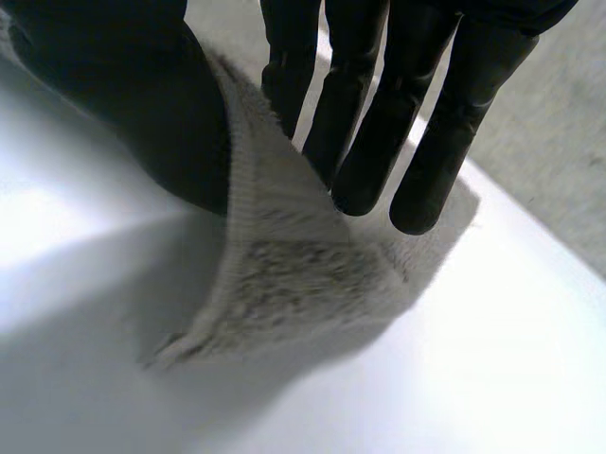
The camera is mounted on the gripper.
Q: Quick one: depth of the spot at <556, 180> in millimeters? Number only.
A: 532
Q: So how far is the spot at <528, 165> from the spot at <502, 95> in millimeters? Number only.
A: 111
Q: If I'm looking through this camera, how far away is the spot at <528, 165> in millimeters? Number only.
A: 545
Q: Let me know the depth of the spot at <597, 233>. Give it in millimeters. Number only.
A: 523
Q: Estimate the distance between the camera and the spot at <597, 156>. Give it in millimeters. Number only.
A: 501
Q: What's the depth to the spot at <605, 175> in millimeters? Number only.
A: 502
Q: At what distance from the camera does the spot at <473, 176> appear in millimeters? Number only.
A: 583
